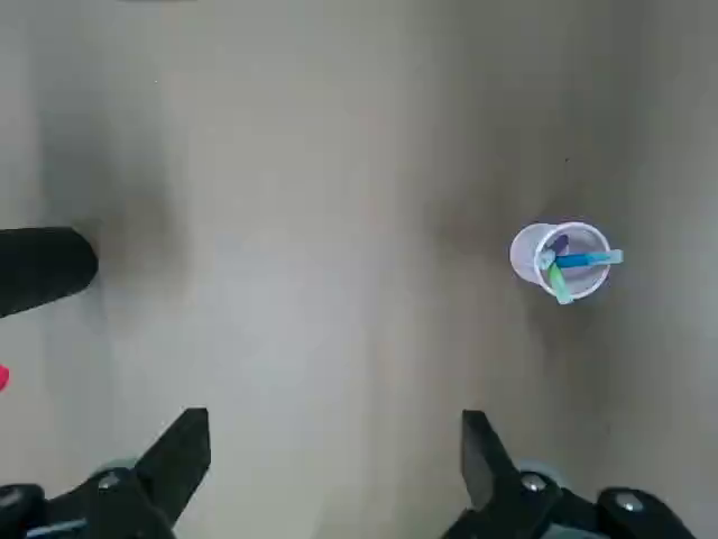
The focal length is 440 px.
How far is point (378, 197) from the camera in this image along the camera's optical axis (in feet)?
1.936

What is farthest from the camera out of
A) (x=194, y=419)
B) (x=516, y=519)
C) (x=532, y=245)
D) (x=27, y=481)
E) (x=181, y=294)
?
(x=27, y=481)

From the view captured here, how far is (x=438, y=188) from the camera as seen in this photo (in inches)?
23.17

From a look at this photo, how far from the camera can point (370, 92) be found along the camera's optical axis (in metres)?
0.569

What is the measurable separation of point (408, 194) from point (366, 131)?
10.0cm

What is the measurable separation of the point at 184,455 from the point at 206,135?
53.4 cm

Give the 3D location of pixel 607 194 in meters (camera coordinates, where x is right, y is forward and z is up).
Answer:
(0.337, 0.591, 0.111)

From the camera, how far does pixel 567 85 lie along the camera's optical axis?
0.568 meters

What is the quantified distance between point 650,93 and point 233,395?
0.706 metres

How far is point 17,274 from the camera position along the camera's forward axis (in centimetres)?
43.1

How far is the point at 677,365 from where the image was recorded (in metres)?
0.629

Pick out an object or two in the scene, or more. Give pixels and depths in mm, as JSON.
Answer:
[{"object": "blue pen", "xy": [583, 258], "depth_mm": 515}, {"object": "pink cup", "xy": [560, 258], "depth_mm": 528}]

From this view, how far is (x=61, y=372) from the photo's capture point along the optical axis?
62.6 centimetres

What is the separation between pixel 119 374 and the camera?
627 millimetres

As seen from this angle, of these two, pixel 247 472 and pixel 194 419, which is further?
pixel 247 472

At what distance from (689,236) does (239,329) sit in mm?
643

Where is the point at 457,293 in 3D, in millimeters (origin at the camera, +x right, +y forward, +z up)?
(135, 611, -25)

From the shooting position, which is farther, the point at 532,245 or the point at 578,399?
the point at 578,399
